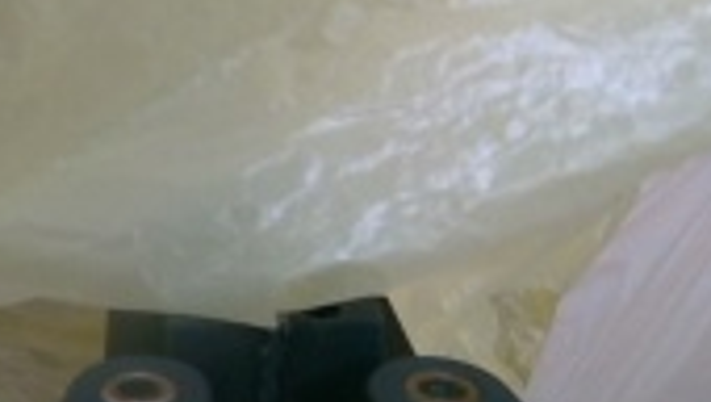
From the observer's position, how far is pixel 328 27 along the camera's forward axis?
0.321 feet

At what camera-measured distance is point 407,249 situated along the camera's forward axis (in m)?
0.093

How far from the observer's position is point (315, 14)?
9.7 cm

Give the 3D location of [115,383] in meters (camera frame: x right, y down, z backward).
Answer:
(-0.020, 0.015, -0.072)

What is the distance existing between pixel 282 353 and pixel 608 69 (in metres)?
0.046

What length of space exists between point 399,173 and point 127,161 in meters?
0.028

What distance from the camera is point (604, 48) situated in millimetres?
102

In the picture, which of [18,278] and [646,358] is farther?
[646,358]

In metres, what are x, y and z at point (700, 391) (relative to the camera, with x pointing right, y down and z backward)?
(0.160, 0.091, -0.482)

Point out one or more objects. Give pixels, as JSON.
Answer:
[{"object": "film", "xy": [269, 18]}]

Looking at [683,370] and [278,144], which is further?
[683,370]

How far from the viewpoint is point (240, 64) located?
97 millimetres

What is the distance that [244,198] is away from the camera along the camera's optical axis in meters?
0.091

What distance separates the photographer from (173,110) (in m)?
0.095

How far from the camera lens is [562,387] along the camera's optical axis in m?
0.458
